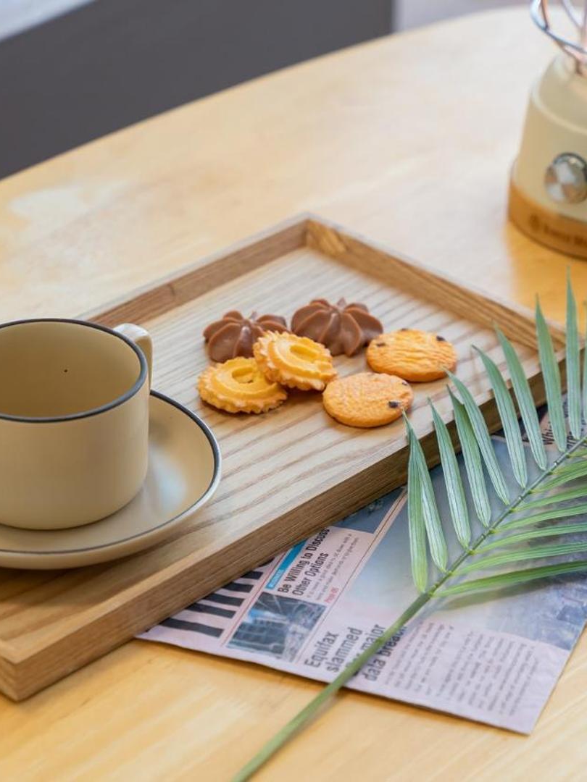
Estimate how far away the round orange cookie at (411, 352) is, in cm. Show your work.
Opposite edges: (368, 345), (456, 368)
Physical size ≈ 6.8 cm
Size in the image = √((456 − 368)² + (368 − 345)²) = 91 px
Focal length ≈ 1400 px
Distance = focal length × physical size ÷ size in the image = 1400 × 6.8 ÷ 91 = 104.6 cm
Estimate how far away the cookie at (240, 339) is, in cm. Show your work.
Opposite edges: (203, 342), (287, 325)
Physical size ≈ 6.5 cm
Size in the image = √((287 − 203)² + (342 − 325)²) = 86 px
Distance = focal length × physical size ÷ size in the image = 1400 × 6.5 ÷ 86 = 105.8 cm
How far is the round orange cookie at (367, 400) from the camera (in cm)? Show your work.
Opposite edges: (321, 400), (413, 400)
Physical size ≈ 6.5 cm
Size in the image = 413 − 321 = 92 px
Distance = focal length × physical size ÷ size in the image = 1400 × 6.5 ÷ 92 = 98.9 cm
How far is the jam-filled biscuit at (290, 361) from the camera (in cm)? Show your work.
Opposite edges: (255, 342), (333, 379)
Physical size ≈ 6.4 cm
Size in the image = √((333 − 255)² + (379 − 342)²) = 86 px
Distance = focal length × physical size ÷ size in the image = 1400 × 6.4 ÷ 86 = 104.2 cm
